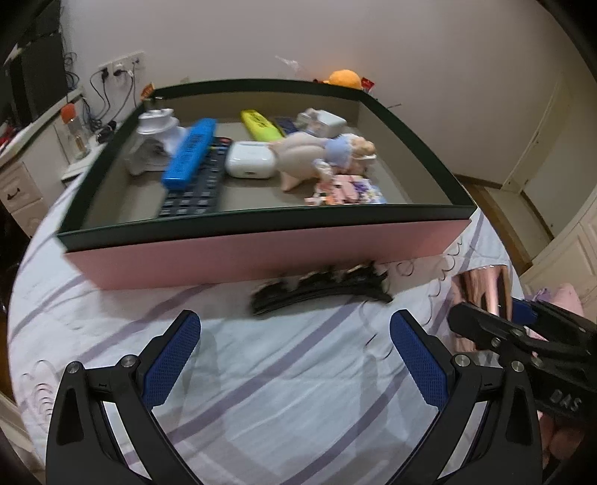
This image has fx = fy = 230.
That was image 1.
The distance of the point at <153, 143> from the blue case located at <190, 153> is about 4cm.
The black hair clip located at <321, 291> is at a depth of 14cm.
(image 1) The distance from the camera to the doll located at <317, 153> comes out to 16cm.
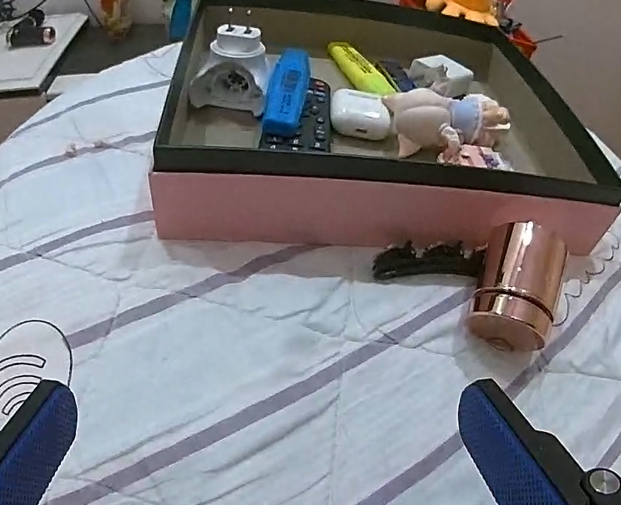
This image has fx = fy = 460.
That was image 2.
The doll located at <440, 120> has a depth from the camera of 29cm.
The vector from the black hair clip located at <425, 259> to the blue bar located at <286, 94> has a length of 13cm.
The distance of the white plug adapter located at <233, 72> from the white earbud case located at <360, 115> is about 9cm.
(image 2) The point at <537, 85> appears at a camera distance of 33cm.
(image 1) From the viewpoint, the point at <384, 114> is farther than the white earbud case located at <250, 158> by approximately 5cm.
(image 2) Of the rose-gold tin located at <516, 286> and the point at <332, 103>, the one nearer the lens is the rose-gold tin located at <516, 286>.
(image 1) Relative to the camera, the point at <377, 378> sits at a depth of 11cm.
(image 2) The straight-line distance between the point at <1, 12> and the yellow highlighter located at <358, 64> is 116cm.
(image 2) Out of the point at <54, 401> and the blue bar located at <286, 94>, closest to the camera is the point at <54, 401>.
